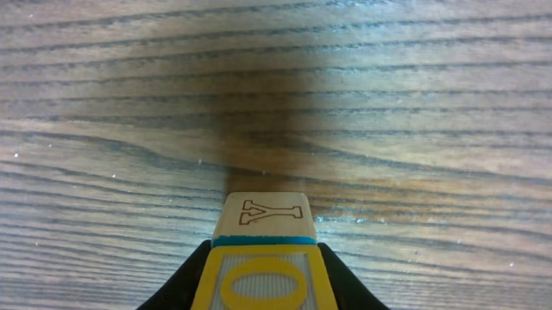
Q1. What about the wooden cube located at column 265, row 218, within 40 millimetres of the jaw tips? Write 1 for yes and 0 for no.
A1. 1

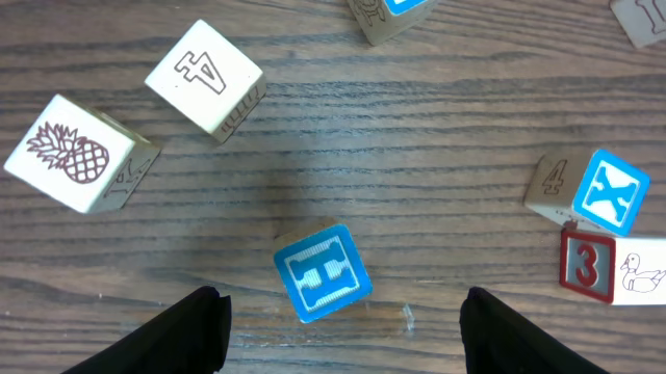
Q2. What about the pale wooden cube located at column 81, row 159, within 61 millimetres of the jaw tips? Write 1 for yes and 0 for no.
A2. 0

